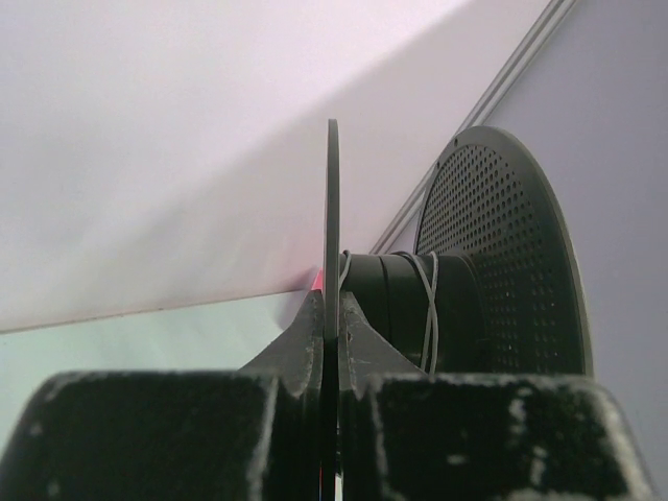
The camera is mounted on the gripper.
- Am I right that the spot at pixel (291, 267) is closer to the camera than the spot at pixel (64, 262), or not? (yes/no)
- No
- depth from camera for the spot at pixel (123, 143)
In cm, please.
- Somewhere near 49.2 centimetres.
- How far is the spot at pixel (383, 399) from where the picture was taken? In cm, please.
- It's 3.4 centimetres away.
